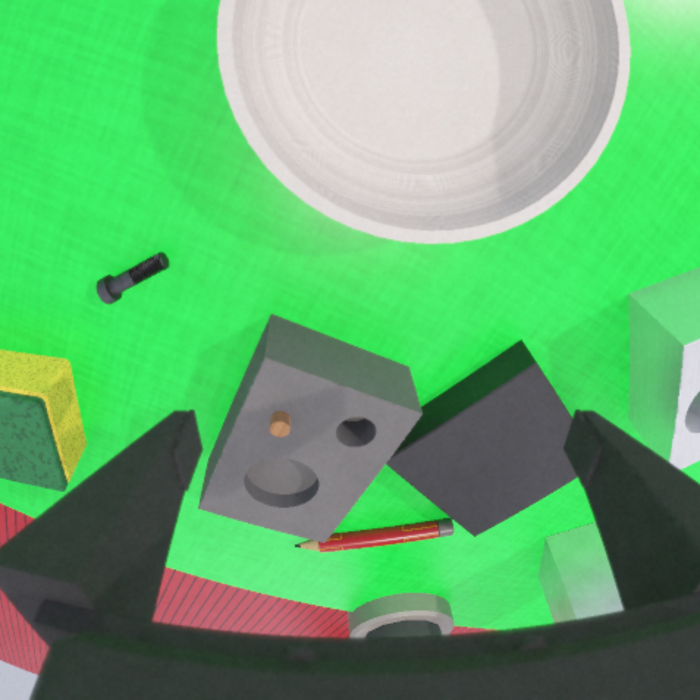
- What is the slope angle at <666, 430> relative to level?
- 89°
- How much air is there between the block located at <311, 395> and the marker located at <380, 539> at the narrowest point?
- 3.6 centimetres
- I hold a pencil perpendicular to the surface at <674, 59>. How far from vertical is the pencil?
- 0°
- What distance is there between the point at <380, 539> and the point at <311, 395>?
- 14.5 centimetres
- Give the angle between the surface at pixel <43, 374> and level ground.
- 90°
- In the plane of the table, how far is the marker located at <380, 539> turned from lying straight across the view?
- 6°
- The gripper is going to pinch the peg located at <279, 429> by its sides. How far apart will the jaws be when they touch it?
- 0.8 centimetres
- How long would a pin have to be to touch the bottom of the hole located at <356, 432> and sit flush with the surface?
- 1.7 centimetres
